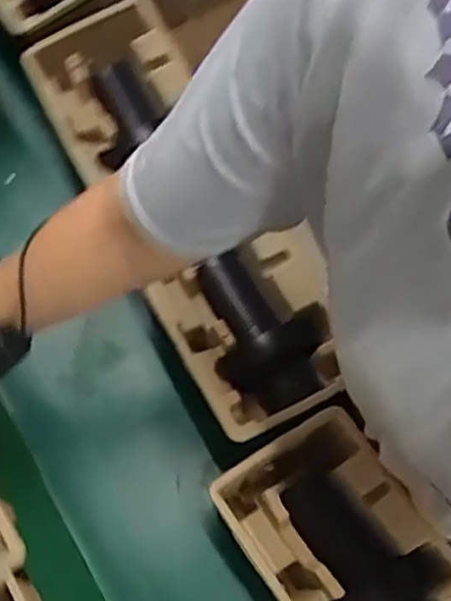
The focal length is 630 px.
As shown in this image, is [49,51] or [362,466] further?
[49,51]

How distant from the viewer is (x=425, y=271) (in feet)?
0.944

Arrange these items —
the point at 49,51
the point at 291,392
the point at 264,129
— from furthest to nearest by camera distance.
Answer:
1. the point at 49,51
2. the point at 291,392
3. the point at 264,129

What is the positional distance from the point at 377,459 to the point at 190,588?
1.572ft

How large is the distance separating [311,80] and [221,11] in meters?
1.556

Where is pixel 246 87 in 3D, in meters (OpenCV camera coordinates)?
(0.006, -0.091, 0.324)

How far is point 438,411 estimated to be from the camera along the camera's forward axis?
1.017ft

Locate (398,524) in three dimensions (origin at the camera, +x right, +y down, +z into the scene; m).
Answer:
(0.149, 0.194, 0.540)

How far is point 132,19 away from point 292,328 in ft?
1.291

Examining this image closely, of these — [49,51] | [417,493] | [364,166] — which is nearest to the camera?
[364,166]

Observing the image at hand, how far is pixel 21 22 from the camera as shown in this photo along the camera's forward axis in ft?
2.419

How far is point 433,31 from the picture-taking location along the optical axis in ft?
0.835

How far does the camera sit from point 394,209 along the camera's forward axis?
286mm

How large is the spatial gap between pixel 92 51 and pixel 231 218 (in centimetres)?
45.3

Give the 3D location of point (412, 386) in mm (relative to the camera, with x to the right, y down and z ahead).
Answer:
(88, 44, 319)

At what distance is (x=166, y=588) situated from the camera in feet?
2.875

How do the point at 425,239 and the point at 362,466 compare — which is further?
the point at 362,466

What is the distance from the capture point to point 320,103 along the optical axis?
0.955 ft

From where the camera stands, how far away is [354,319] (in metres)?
0.343

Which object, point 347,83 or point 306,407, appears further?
point 306,407

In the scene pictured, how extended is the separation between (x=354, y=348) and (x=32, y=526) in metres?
0.615

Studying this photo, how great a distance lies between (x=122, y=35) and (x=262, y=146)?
510 millimetres

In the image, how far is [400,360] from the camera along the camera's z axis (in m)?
0.320
